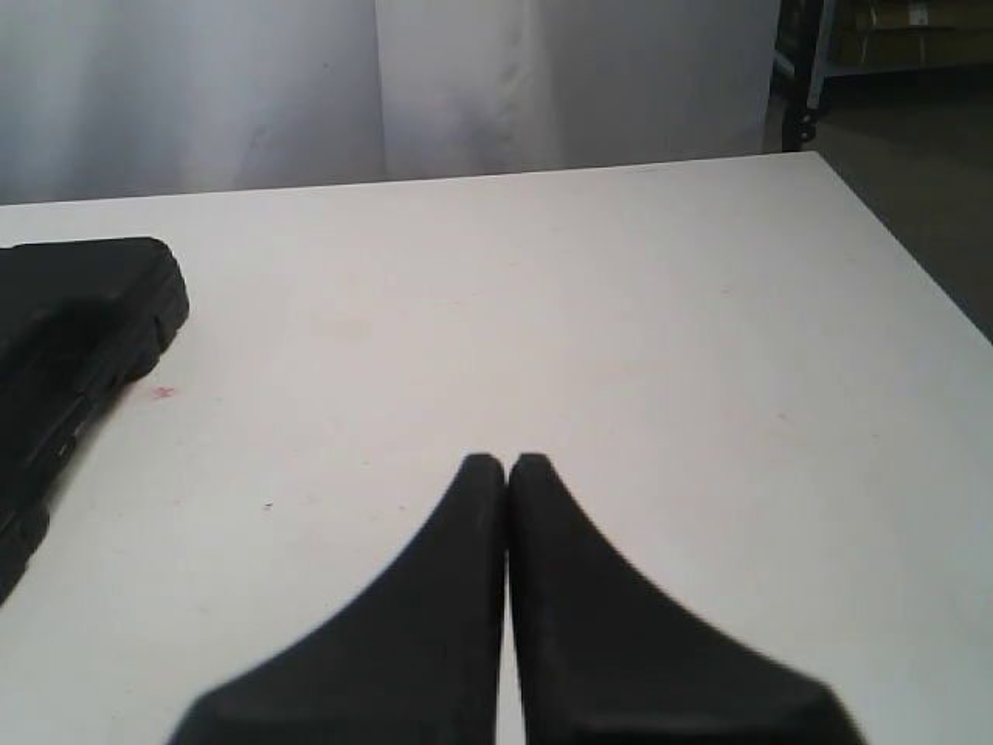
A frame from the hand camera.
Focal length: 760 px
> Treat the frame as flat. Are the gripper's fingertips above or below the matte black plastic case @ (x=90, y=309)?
The gripper's fingertips appear below the matte black plastic case @ (x=90, y=309) in the frame.
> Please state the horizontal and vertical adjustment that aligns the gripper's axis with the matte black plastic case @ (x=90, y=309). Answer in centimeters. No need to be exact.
Move 23 cm to the left and 6 cm down.
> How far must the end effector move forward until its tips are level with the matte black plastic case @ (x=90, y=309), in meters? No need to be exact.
0.31 m in the pointing direction.
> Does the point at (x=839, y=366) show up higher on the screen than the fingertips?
Yes.
